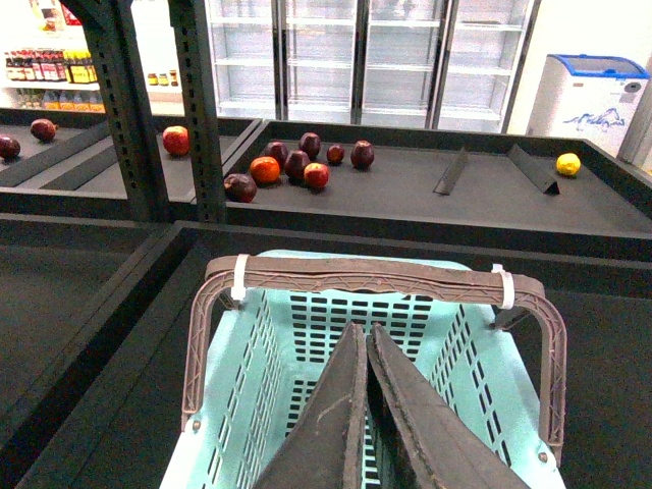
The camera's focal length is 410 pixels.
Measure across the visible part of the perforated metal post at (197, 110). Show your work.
Physical size ≈ 5.4 cm
Edge pixels: (186, 112), (215, 108)
Size in pixels = sqrt((215 - 186)^2 + (112 - 108)^2) = 29 px
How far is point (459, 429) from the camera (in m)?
0.067
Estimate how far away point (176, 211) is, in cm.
92.7
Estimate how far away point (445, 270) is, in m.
0.304
